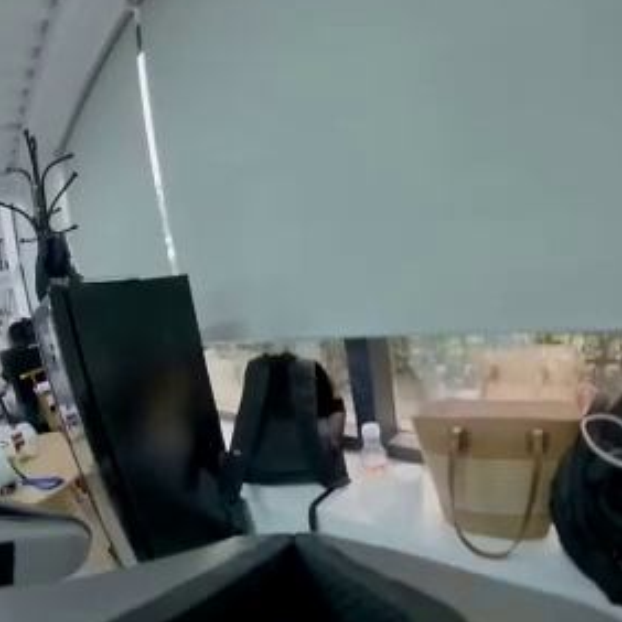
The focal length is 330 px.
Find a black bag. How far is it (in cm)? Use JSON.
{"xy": [287, 431], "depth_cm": 94.7}
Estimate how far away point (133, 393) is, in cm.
80.6
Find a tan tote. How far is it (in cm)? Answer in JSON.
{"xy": [488, 453], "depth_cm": 55.6}
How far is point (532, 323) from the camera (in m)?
0.550
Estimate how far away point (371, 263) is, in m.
0.751
